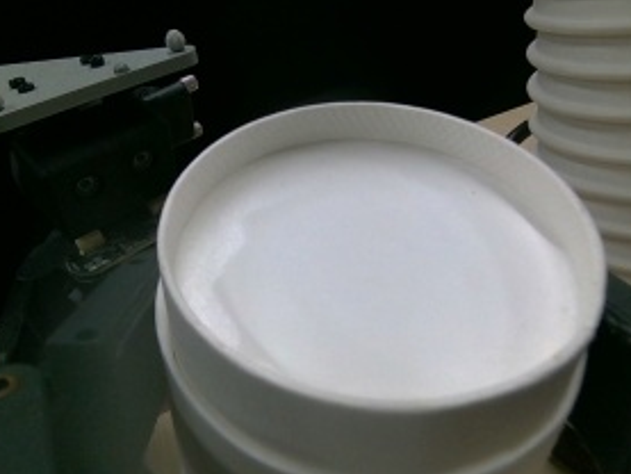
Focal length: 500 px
Looking at this photo, what's the depth of the surface at (531, 436)? Tell me briefly. Answer: The surface at (531, 436) sits about 64 millimetres away.
Between the surface at (354, 315) and the surface at (625, 69), what's closest to the camera? Tell me briefly. Answer: It's the surface at (354, 315).
Can you tell how far the surface at (584, 251) is from the camera? Tell me briefly. Answer: Maybe 73 millimetres.
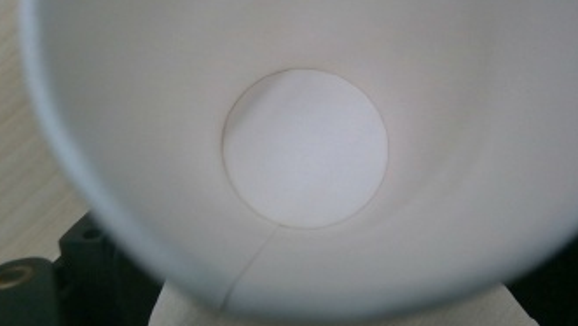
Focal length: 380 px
Looking at this photo, what's the depth of the surface at (6, 14)? Tell me briefly. Answer: The surface at (6, 14) sits about 150 millimetres away.
Between the surface at (247, 166) and the surface at (95, 230), what's closest to the camera? Tell me briefly. Answer: It's the surface at (95, 230).
Can you tell how far the surface at (163, 307) is from the camera? Tell me briefly. Answer: Maybe 127 millimetres.
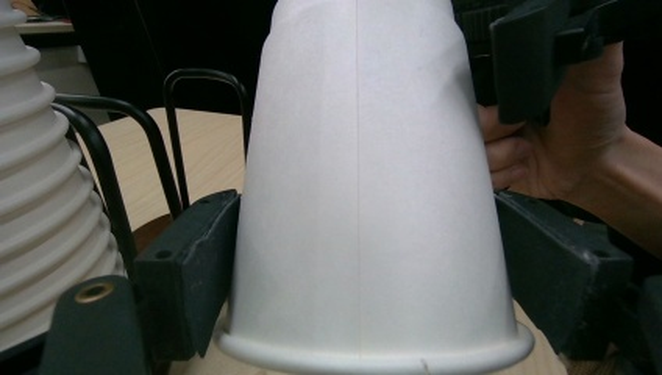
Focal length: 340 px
Looking at this photo, what's the depth of the surface at (487, 67)? Tell me briefly. Answer: The surface at (487, 67) sits about 158 millimetres away.
Between the surface at (431, 152) and the surface at (52, 28), what's closest to the camera? Tell me briefly. Answer: It's the surface at (431, 152).
Can you tell how far the surface at (16, 314) is from the camera? Tell me briefly. Answer: Maybe 111 millimetres.
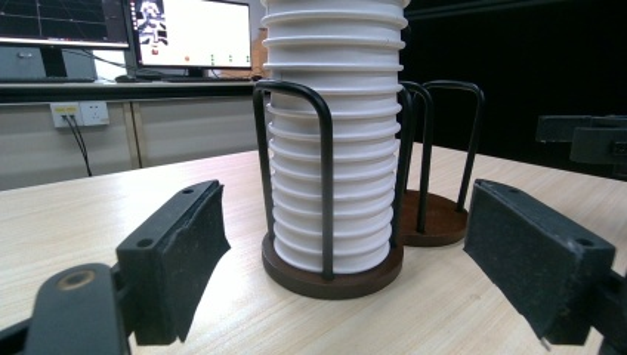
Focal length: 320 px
Looking at this photo, what's the depth of the surface at (142, 68)? Tell me briefly. Answer: The surface at (142, 68) sits about 1610 millimetres away.
Between the surface at (141, 46) and the surface at (510, 212), what's closest to the camera? Tell me briefly. Answer: It's the surface at (510, 212).
Can you tell how far the surface at (543, 96) is from the camera? Tell me briefly. Answer: Maybe 1029 millimetres.
